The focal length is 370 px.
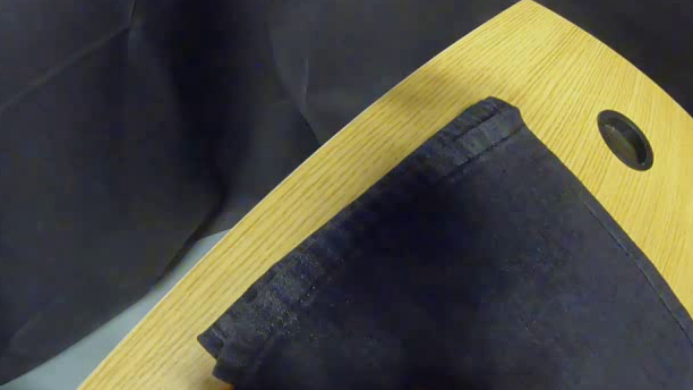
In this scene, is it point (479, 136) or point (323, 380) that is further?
point (479, 136)

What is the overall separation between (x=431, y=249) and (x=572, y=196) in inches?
3.31

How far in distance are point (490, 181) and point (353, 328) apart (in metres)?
0.097

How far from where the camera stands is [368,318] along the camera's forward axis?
13.7 centimetres

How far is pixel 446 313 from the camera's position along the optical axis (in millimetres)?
136

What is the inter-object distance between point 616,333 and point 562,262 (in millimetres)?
55

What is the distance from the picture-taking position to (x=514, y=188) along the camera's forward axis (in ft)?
0.524

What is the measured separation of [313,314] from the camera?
0.450 ft

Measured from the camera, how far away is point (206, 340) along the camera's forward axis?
0.131 meters

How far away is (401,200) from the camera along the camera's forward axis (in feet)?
0.516

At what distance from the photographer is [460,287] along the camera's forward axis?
0.466ft

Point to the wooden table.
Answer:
(690, 229)

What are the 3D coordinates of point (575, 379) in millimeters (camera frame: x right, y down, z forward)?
(110, 91, 123)

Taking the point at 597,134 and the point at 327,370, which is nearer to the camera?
the point at 327,370

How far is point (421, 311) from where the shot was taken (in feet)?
0.450

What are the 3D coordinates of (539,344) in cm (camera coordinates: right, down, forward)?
(8.7, 7.0, 13.1)

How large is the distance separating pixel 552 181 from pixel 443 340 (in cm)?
10.4
